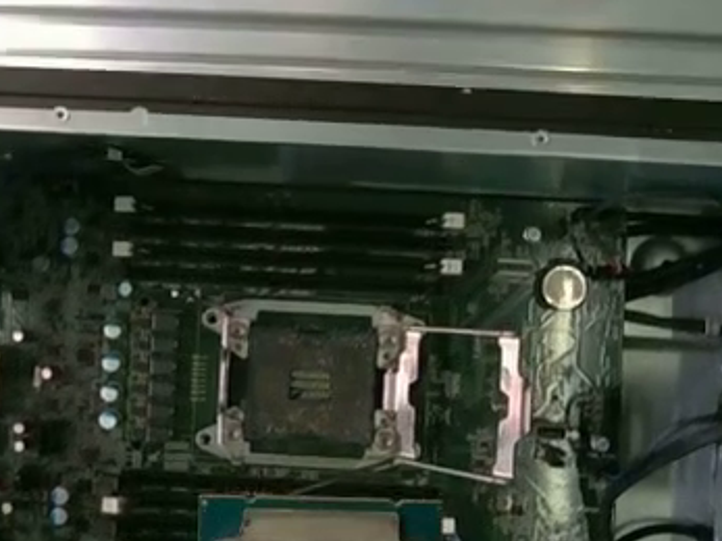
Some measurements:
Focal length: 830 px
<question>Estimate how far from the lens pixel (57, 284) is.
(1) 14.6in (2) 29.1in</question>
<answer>1</answer>
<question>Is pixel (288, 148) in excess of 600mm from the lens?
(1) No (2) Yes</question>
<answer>1</answer>
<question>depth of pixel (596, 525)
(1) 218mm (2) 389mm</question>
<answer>2</answer>
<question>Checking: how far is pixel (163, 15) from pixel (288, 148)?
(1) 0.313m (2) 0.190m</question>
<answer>2</answer>
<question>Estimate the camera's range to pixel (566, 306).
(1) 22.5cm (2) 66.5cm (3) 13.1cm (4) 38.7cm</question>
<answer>4</answer>
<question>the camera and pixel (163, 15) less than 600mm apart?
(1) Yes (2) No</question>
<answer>1</answer>
